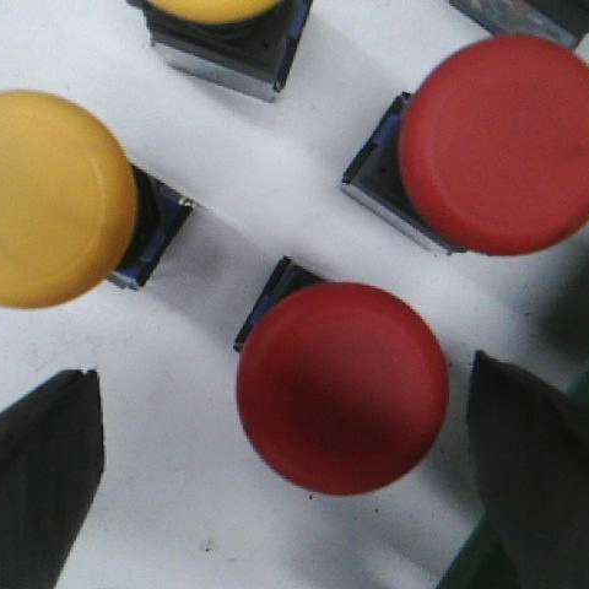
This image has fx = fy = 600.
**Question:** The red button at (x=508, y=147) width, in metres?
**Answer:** 0.037 m

